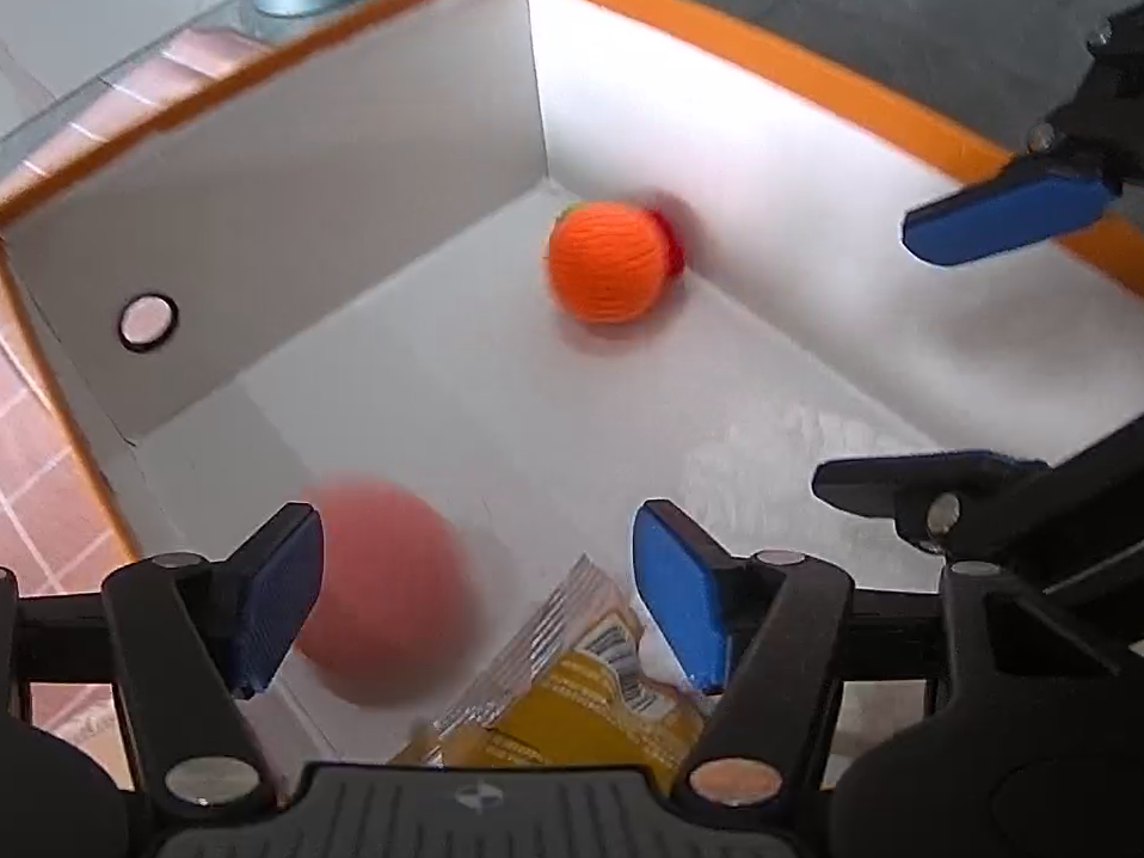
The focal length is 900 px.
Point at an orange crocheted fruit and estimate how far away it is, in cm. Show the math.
Pixel: (615, 258)
Edges: (614, 203), (614, 323)
Span in the image = 323 − 203 = 120 px
Physical span ≈ 4.0 cm
Distance = focal length × physical span / span in the image = 900 × 4.0 / 120 = 30.0 cm
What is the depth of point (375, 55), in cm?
28.5
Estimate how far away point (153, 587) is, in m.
0.09
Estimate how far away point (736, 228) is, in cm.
29.4
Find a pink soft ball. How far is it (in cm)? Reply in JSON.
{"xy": [389, 625], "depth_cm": 23.6}
